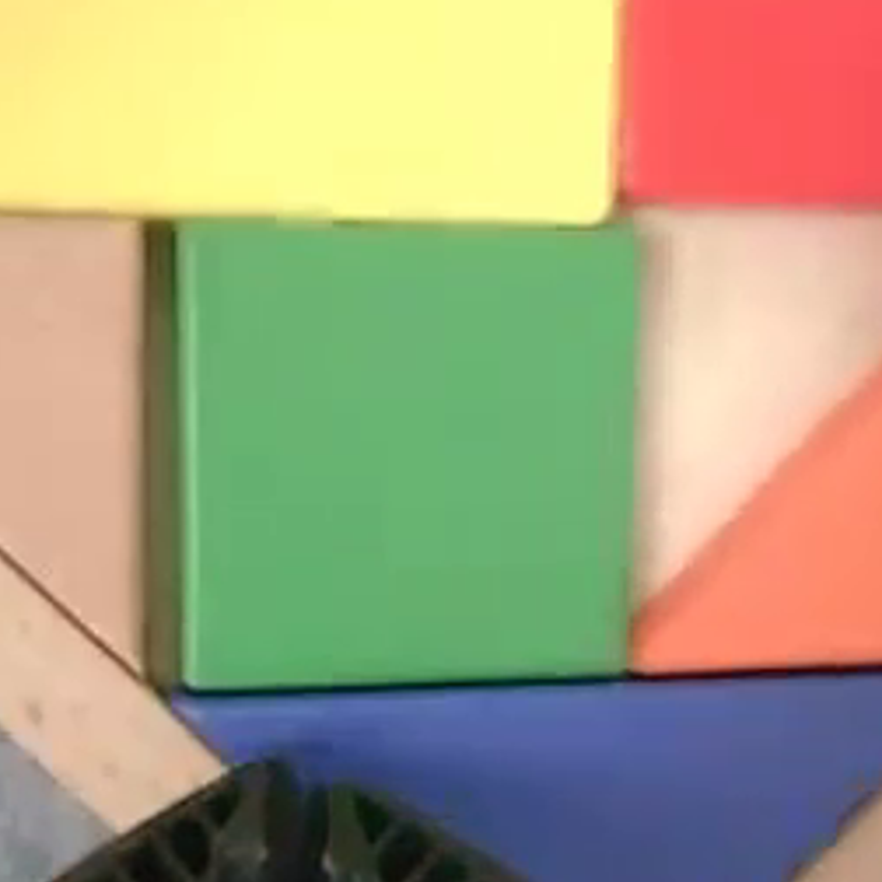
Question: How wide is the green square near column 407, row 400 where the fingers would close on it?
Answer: 3.6cm

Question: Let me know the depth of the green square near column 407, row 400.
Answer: 12.3cm

